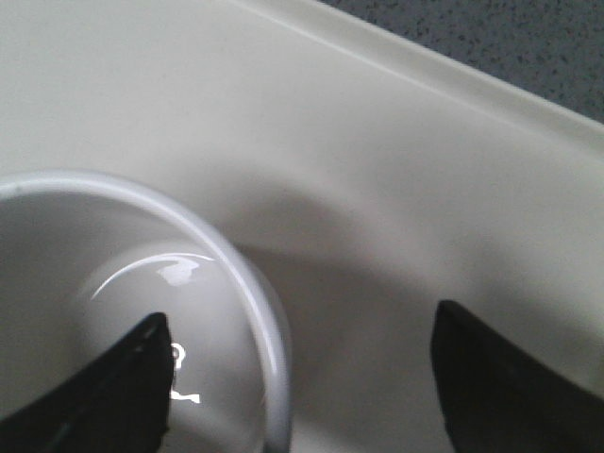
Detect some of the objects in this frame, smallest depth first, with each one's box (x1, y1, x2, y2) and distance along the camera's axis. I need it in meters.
- white cup: [0, 171, 291, 453]; 0.157 m
- white tray: [0, 0, 604, 452]; 0.182 m

